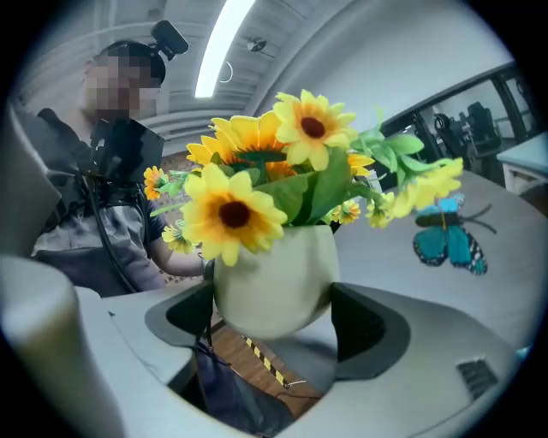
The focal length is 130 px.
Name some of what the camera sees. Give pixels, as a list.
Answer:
- teal butterfly (450, 240)

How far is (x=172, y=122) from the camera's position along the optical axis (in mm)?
1153

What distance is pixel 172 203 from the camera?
4.248 ft

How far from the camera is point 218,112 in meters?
1.436

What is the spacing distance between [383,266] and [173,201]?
72.74 inches

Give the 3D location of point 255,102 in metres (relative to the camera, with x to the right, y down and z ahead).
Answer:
(-0.251, -1.585, 1.407)

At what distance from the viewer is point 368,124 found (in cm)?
117.6

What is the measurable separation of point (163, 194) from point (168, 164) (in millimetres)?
422

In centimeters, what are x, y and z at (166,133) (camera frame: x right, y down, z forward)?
(-145.6, -115.1, 125.4)

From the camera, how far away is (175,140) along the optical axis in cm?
139.3

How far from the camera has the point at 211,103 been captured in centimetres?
125.7

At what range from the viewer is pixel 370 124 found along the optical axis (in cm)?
116.1

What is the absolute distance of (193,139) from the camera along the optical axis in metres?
1.544
